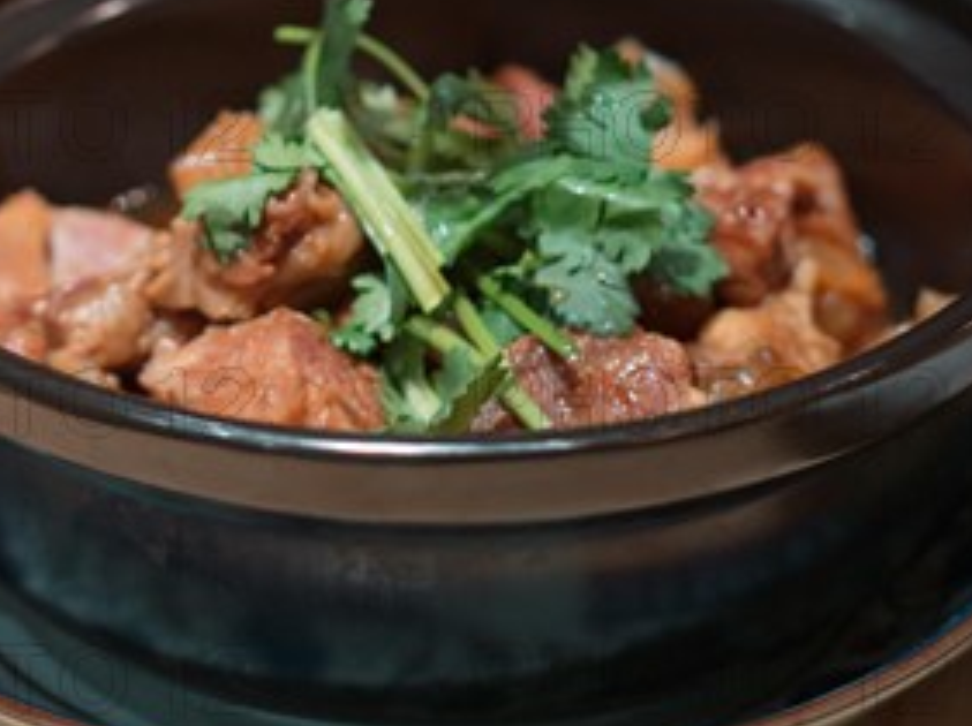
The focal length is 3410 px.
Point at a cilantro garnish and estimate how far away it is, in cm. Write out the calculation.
Pixel: (468, 212)
Opposite edges: (261, 143), (710, 288)
Size in pixels = sqrt((710 - 261)^2 + (288 - 143)^2) = 472 px
Real size: about 7.8 cm
Depth = focal length * real size / size in pixels = 3410 * 7.8 / 472 = 56.4 cm
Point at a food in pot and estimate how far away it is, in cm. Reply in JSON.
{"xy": [437, 250], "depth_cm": 55.5}
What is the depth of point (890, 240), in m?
0.627
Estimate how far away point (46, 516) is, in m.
0.517
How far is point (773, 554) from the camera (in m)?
0.513
